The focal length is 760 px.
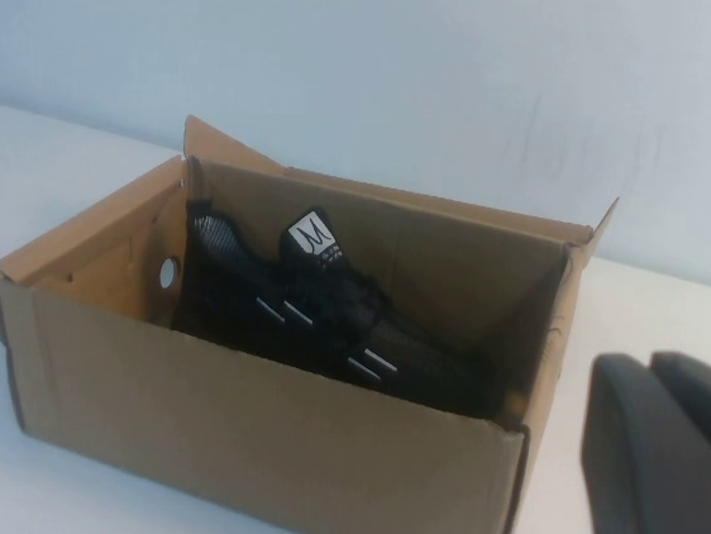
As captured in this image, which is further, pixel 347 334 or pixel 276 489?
pixel 347 334

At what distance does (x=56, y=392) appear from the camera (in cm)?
47.1

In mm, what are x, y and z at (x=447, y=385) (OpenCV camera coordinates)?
(62, 80, 513)

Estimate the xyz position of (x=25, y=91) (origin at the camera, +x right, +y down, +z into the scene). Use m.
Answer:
(-0.442, -0.235, 1.026)

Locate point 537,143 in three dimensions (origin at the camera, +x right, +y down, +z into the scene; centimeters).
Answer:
(18.3, -12.5, 77.0)

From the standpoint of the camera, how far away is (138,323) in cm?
41.2

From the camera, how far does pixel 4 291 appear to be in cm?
44.2

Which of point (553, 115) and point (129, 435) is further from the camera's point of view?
point (553, 115)

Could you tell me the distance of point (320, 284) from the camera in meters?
0.540

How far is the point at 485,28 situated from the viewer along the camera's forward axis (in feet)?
2.425

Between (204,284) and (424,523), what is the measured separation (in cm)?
25.3

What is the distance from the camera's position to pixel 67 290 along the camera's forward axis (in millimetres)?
510

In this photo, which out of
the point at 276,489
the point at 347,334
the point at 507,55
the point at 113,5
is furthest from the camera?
the point at 113,5

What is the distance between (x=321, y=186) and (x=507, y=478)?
286 mm

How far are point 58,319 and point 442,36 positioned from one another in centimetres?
48.8

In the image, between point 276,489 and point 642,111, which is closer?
point 276,489

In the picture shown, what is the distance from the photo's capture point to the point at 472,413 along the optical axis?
51.2cm

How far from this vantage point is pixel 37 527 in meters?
0.444

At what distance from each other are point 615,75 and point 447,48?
163 millimetres

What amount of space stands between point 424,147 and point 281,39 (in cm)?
19.6

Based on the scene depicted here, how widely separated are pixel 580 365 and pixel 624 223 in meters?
0.214

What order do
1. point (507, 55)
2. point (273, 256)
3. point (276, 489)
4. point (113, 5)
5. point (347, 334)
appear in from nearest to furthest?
point (276, 489) → point (347, 334) → point (273, 256) → point (507, 55) → point (113, 5)

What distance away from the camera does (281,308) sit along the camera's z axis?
1.767 feet
